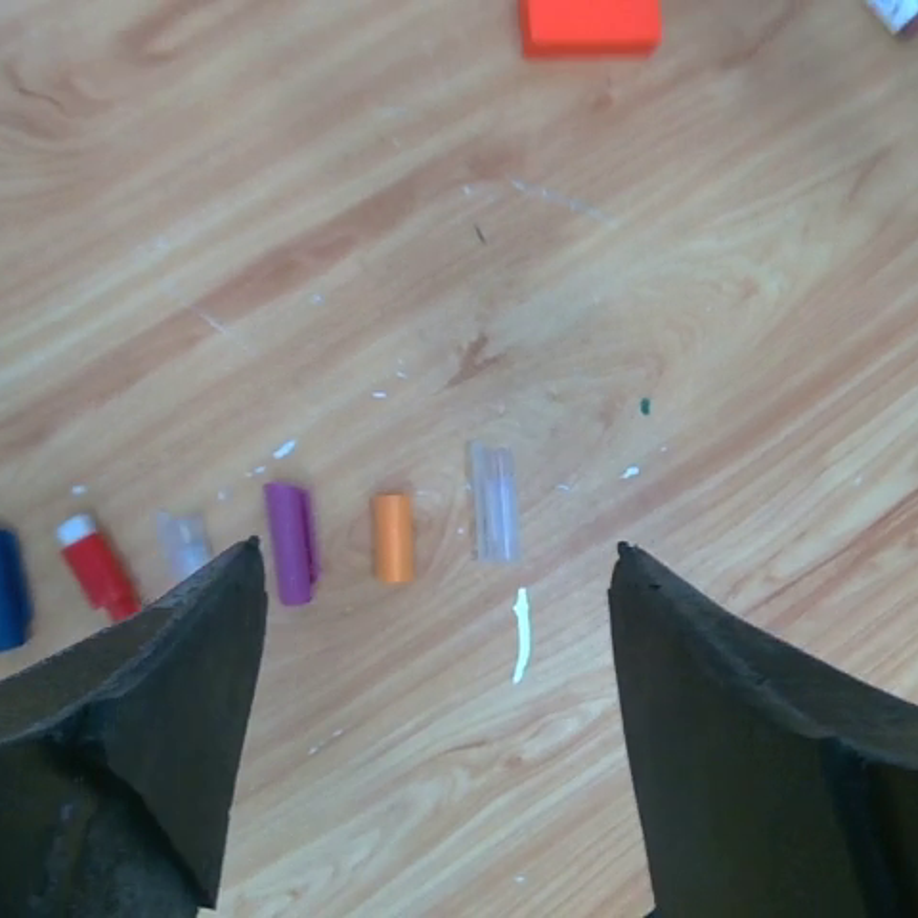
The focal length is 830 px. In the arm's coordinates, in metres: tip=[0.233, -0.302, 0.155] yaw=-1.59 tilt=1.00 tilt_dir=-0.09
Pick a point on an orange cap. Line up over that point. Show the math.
Orange cap: at (389, 505)
Going straight down, the gripper lands at: (397, 557)
Gap right in the image: about -0.003 m
Gap up in the image: about 0.017 m
Image right, in the arm's axes = (cos(yaw), sin(yaw)) = (cos(-1.59), sin(-1.59)) = (-0.019, -1.000)
Image up, in the arm's axes = (-sin(yaw), cos(yaw)) = (1.000, -0.019)
Move = gap right * image right + gap up * image up = -0.003 * (-0.019, -1.000) + 0.017 * (1.000, -0.019) = (0.017, 0.003) m
Target = tip + move = (0.233, -0.302) + (0.017, 0.003) = (0.250, -0.299) m
Length of the move = sqrt(0.017^2 + 0.003^2) = 0.017 m
Lined up before moving (within 0.02 m)? 0.017 < 0.02, so yes
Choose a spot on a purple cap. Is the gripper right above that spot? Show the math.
Purple cap: at (293, 540)
Going straight down, the gripper lands at: (397, 557)
Gap right in the image: about -0.035 m
Gap up in the image: about 0.005 m
Image right, in the arm's axes = (cos(yaw), sin(yaw)) = (cos(-1.59), sin(-1.59)) = (-0.019, -1.000)
Image up, in the arm's axes = (-sin(yaw), cos(yaw)) = (1.000, -0.019)
Move = gap right * image right + gap up * image up = -0.035 * (-0.019, -1.000) + 0.005 * (1.000, -0.019) = (0.006, 0.035) m
Target = tip + move = (0.233, -0.302) + (0.006, 0.035) = (0.239, -0.267) m
Length of the move = sqrt(0.006^2 + 0.035^2) = 0.036 m
Lined up (within 0.02 m)? 0.036 >= 0.02, so no
